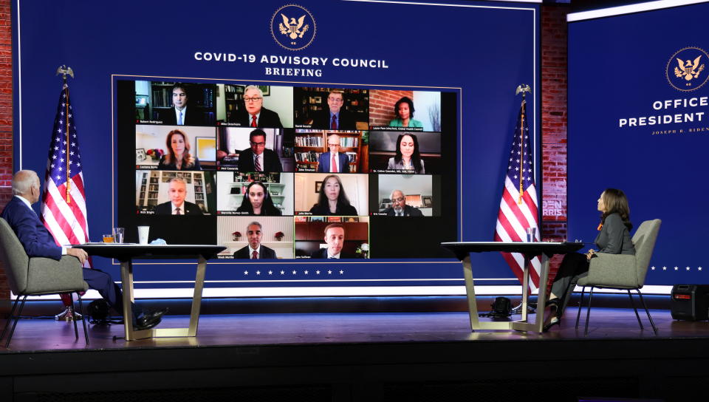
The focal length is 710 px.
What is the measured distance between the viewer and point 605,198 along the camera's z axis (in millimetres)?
5621

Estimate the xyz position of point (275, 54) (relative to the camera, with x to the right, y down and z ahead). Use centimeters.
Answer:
(-84, -157, 755)

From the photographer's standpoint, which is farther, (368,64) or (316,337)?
(368,64)

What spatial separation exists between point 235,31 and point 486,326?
4143 millimetres

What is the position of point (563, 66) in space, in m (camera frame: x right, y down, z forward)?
(2.44, -1.57, 8.23)

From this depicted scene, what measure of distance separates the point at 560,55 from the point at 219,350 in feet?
18.8

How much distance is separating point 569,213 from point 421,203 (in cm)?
181

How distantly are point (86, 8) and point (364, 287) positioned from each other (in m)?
4.04

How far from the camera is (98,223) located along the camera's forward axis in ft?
23.4

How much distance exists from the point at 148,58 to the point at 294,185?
1.99 meters

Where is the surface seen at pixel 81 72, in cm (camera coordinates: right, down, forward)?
(-275, -130, 712)

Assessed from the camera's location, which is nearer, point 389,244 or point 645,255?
point 645,255

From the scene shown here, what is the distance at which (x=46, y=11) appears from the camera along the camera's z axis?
706 centimetres

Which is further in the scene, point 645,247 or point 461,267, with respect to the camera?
point 461,267

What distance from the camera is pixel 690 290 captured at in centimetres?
642

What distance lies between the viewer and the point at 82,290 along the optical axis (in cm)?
484

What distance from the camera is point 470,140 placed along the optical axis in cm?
785

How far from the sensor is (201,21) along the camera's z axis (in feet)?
24.3

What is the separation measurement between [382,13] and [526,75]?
1794 millimetres

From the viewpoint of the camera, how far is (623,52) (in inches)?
311

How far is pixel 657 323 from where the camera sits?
240 inches
